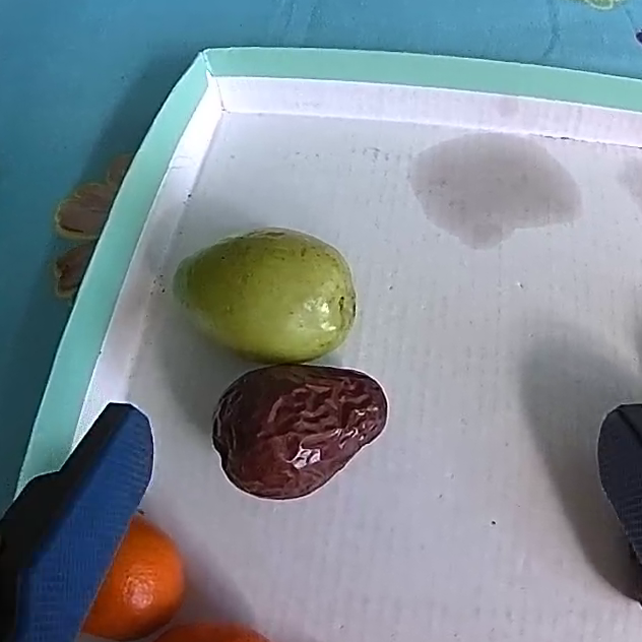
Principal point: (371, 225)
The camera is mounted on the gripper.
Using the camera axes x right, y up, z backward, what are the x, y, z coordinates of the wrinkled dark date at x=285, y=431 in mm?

(-20, -45, -143)

